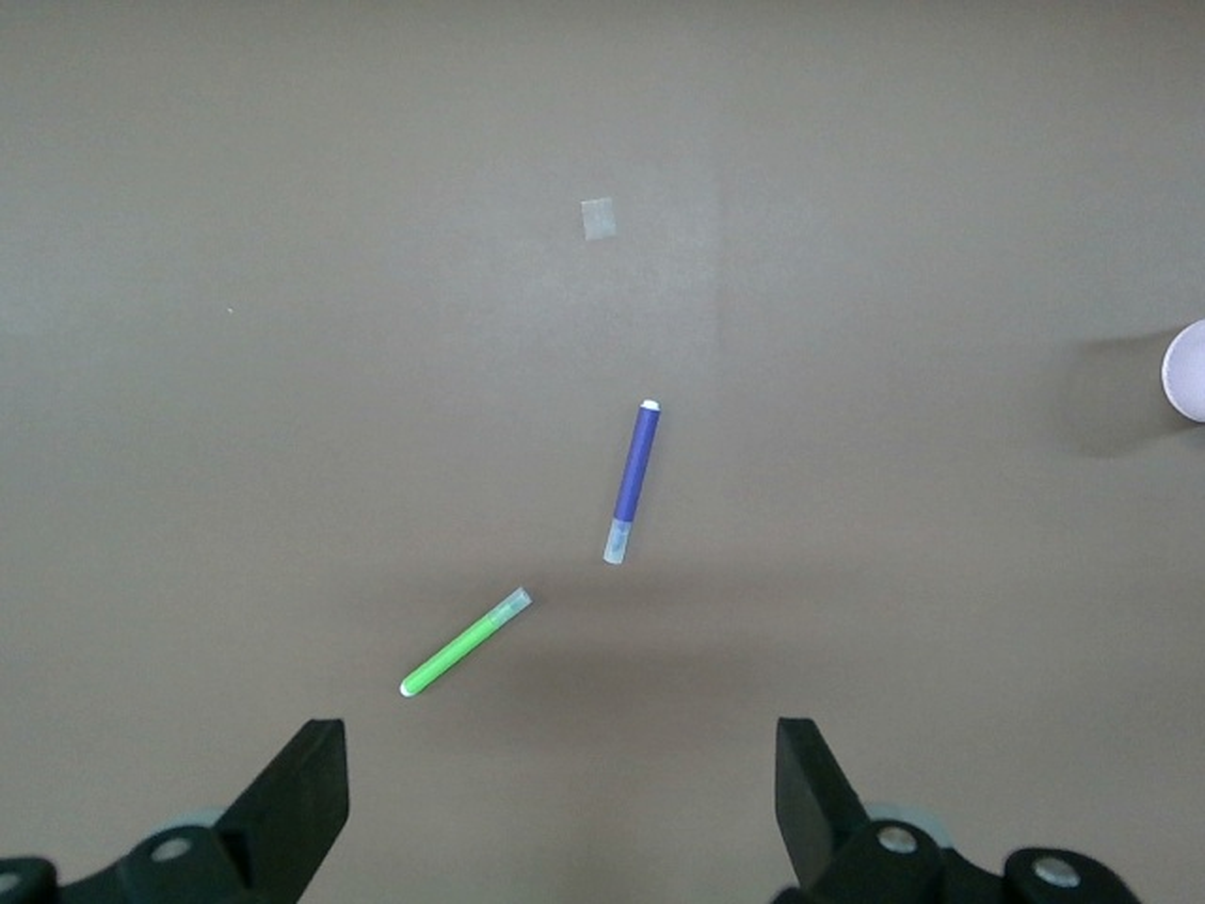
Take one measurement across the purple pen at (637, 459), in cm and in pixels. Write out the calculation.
Real size ≈ 13.5 cm
Endpoints: (612, 564), (651, 401)
Apparent size = √((651 − 612)² + (564 − 401)²) = 168 px
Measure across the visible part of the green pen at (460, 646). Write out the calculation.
Real size ≈ 13.6 cm
Endpoints: (401, 693), (528, 594)
Apparent size = √((528 − 401)² + (693 − 594)²) = 161 px
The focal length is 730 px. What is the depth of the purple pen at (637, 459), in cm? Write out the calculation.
Distance from the camera = focal length × real size ÷ apparent size = 730 × 13.5 ÷ 168 = 58.7 cm
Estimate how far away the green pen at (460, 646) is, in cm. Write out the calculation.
Distance from the camera = focal length × real size ÷ apparent size = 730 × 13.6 ÷ 161 = 61.7 cm
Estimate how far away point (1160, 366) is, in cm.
56.2
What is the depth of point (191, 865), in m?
0.100
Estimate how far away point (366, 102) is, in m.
0.561
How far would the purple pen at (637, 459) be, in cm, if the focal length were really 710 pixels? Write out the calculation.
Distance from the camera = focal length × real size ÷ apparent size = 710 × 13.5 ÷ 168 = 57.1 cm
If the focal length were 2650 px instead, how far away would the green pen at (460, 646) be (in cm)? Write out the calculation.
Distance from the camera = focal length × real size ÷ apparent size = 2650 × 13.6 ÷ 161 = 223.9 cm
